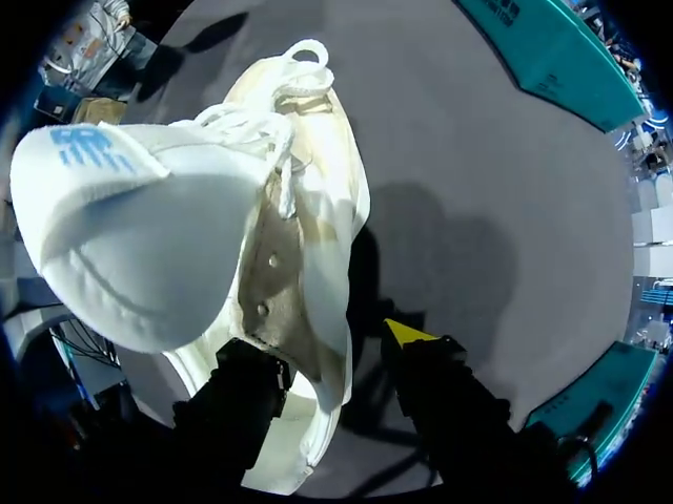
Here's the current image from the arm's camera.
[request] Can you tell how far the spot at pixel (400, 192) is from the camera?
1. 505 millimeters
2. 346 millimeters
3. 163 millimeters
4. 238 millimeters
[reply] 3
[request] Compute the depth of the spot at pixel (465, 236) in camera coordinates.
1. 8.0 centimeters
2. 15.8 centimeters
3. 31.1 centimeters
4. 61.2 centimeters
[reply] 2
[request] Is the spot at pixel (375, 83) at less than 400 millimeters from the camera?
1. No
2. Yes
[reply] 2
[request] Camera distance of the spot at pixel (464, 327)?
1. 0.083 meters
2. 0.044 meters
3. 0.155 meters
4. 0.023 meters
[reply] 3
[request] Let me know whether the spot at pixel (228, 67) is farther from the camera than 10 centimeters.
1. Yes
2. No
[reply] 1
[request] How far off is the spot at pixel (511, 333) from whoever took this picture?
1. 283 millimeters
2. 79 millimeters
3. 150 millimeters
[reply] 3
